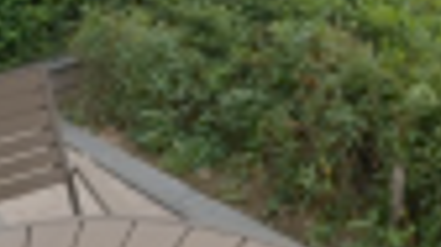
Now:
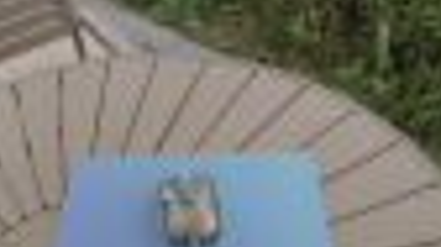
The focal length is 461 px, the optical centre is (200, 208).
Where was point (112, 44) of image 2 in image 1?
[102, 199]
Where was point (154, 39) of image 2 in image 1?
[162, 190]
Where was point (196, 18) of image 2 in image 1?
[207, 168]
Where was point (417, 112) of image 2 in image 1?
out of view
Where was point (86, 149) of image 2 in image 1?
out of view
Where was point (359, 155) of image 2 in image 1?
out of view
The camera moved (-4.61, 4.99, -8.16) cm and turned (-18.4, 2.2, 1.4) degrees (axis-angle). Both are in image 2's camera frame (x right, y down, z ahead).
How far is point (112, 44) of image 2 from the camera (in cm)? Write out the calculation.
Match in image 1: (102, 199)
Lens distortion: too large to triangulate
Estimated depth: about 94.1 cm
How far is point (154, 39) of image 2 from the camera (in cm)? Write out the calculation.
Match in image 1: (162, 190)
Lens distortion: too large to triangulate
Estimated depth: about 211.8 cm
